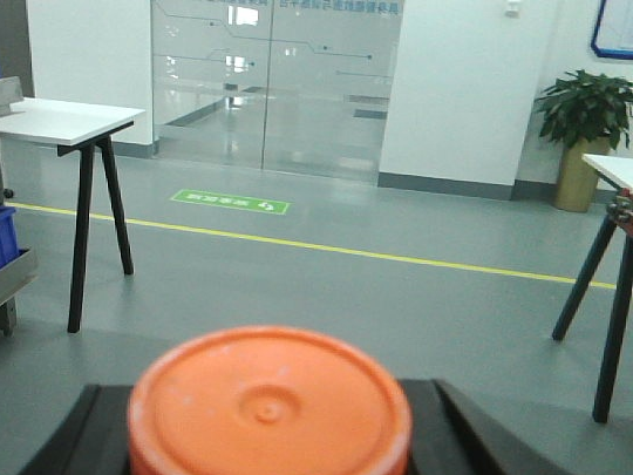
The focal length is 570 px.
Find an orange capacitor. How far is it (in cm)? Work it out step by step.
Position in the image: (269, 435)
Opposite edges: (129, 444), (410, 444)
Apparent size = 410 - 129 = 281 px
Actual size ≈ 4.0 cm
Distance from the camera = focal length · actual size / apparent size = 570 · 4.0 / 281 = 8.1 cm
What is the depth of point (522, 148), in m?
4.174
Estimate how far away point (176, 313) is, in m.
2.351
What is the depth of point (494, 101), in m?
4.103
